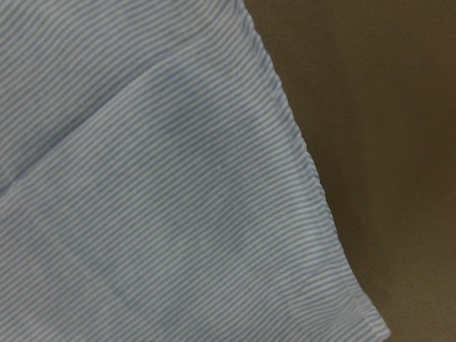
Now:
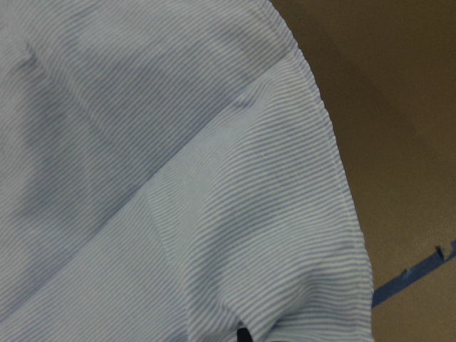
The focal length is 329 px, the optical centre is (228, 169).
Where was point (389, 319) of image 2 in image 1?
out of view
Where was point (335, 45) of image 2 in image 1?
[335, 80]
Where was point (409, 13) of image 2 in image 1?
[432, 41]
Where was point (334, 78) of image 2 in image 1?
[332, 126]
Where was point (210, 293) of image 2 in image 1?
out of view
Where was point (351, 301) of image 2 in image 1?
out of view
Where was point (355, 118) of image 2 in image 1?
[360, 181]
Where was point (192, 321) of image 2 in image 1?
out of view
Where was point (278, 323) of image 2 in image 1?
out of view
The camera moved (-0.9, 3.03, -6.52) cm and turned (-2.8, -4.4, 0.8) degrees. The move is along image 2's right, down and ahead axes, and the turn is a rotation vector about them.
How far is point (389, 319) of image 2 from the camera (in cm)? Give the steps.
In image 1: out of view, so can't triangulate
Depth by eye ≈ 22.5 cm
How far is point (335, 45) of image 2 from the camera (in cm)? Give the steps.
In image 1: (335, 80)
Lens distortion: small
Corrected for the turn = (335, 80) rotated by (2.8, 4.4, -0.8) degrees = (364, 58)
Shift in x = 364 - 335 = 29 px
Pixels from centre = 364 - 228 = 136 px
Depth = (focal length × move right - pixels from centre × move ahead) / shift = (329 × (-0.9) - 136 × (-6.52)) / 29 = (-296.1 - (-886.72)) / 29 = 590.62 / 29 = 20.4 cm
